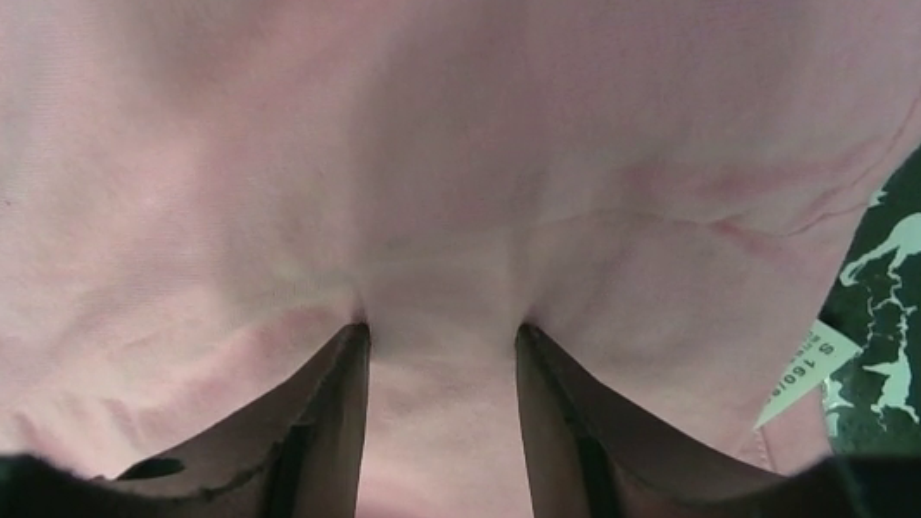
### Would the hand remain short of the pink cloth near <237, 92> following a 5 cm forward move along its axis?
a. Yes
b. No
b

### how far is the white label near <825, 351> away from the gripper tips
a. 4.8 cm
b. 8.3 cm
c. 14.4 cm
d. 25.0 cm
b

### to reach the pink cloth near <237, 92> do the jaws go right?
a. Yes
b. No
b

